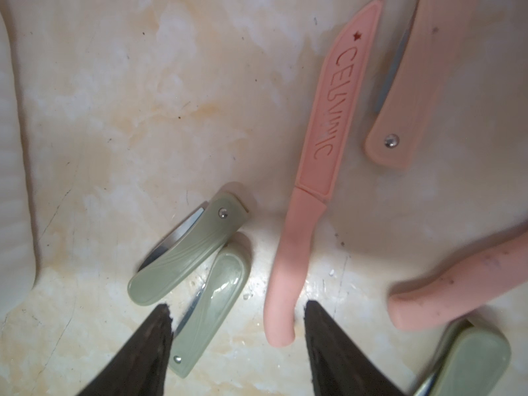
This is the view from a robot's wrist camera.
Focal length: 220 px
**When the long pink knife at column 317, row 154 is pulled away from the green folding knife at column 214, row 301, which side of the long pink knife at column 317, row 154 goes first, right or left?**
Right.

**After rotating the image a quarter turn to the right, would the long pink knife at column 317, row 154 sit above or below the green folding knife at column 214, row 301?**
Below.

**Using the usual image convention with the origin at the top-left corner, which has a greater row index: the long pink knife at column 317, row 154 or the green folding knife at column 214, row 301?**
The green folding knife.

